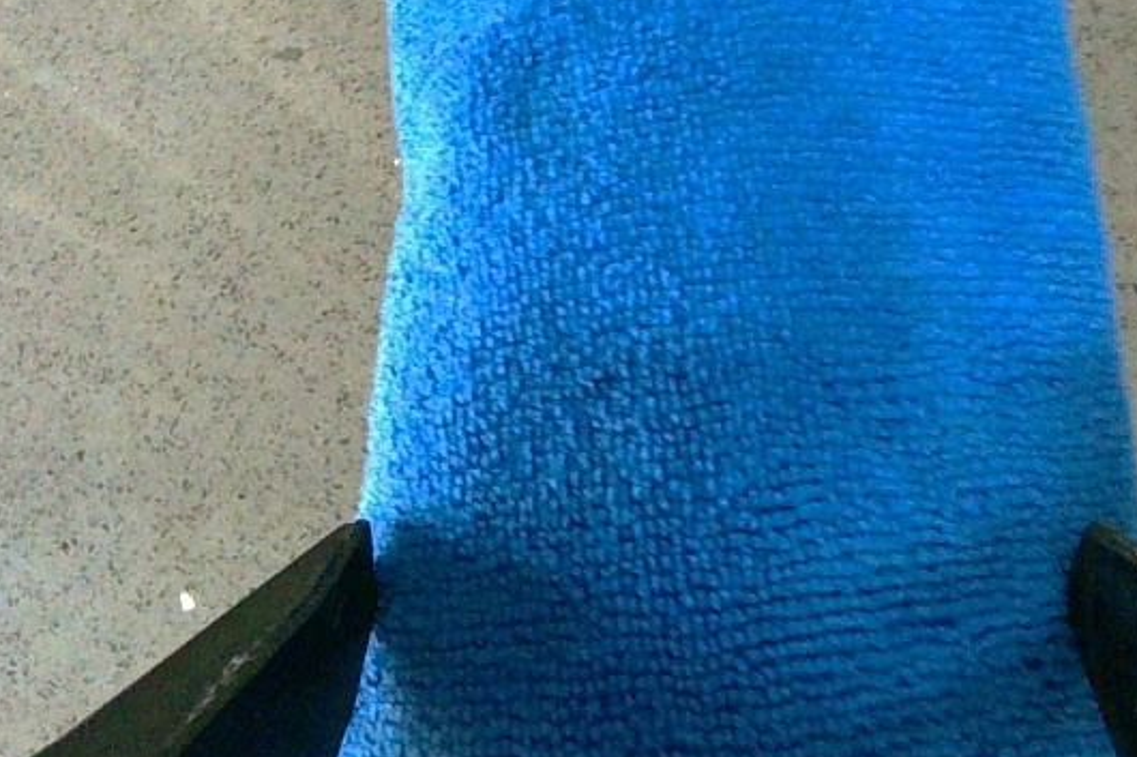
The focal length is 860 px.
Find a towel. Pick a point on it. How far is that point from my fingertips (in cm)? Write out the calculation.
Where the fingertips would meet: at (709, 559), depth ≈ 10.2 cm
Towel: at (751, 419), depth ≈ 9.4 cm
Ahead = object depth - fingertip depth = 9.4 - 10.2 = -0.8 cm
Right of the fingertips ≈ 0.4 cm
Down from the fingertips ≈ -1.7 cm
Straight-line distance = sqrt(ahead^2 + right^2 + down^2) = sqrt((-0.8)^2 + 0.4^2 + (-1.7)^2) = 1.9 cm
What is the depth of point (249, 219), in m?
0.327
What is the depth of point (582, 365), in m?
0.096
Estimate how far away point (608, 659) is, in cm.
8.7
